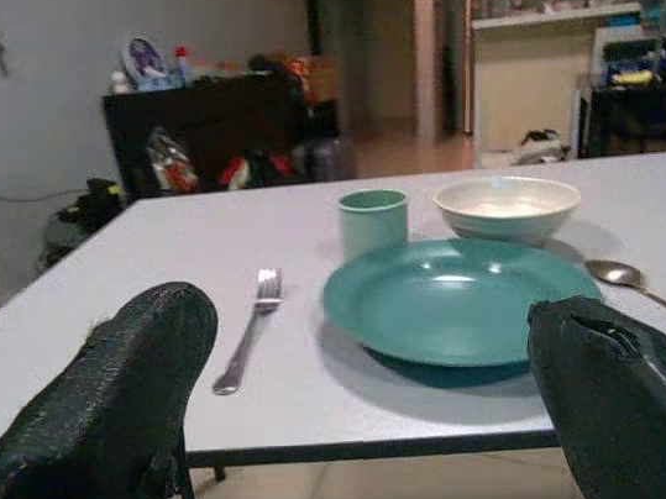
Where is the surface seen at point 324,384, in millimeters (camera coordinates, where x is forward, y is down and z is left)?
(377, 103, 6)

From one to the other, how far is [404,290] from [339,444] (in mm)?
189

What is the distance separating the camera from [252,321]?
1.562ft

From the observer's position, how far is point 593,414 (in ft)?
0.253

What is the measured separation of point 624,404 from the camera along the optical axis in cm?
7.1

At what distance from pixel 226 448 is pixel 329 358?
0.365ft

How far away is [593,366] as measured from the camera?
75 mm

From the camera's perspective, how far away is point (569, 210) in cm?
50.1

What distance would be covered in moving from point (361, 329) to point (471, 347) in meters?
0.089

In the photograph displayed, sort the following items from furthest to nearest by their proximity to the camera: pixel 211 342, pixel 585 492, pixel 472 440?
pixel 472 440 > pixel 211 342 > pixel 585 492

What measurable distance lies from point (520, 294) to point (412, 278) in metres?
0.102

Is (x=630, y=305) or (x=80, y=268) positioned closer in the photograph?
(x=630, y=305)

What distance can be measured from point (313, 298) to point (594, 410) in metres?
0.433

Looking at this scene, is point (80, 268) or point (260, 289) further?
point (80, 268)

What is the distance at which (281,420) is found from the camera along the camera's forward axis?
1.141 feet

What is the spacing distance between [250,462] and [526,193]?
0.434 metres

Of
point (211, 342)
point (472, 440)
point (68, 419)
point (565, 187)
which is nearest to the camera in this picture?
point (68, 419)

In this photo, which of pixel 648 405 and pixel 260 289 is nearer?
pixel 648 405

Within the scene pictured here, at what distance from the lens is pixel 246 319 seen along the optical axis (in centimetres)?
48.1

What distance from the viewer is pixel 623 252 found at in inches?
21.21

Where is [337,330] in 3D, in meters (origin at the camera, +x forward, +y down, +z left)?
(0.443, 0.072, -0.005)

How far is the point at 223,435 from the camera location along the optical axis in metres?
0.340

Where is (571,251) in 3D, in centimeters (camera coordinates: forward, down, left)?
(55.7, 0.2, -26.3)
